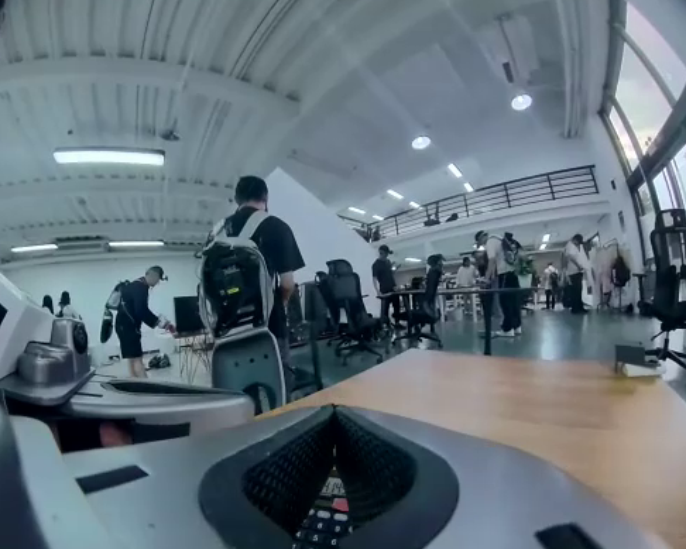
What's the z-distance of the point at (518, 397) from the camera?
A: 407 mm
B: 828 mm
A
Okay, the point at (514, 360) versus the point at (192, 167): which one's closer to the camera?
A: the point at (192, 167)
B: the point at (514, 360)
B
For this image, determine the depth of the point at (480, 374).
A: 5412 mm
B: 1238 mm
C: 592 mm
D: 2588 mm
C
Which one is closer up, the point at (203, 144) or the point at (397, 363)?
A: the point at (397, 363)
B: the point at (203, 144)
A
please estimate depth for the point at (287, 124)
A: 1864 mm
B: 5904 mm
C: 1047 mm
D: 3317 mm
A
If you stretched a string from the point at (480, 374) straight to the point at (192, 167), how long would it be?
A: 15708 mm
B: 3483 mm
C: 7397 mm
B
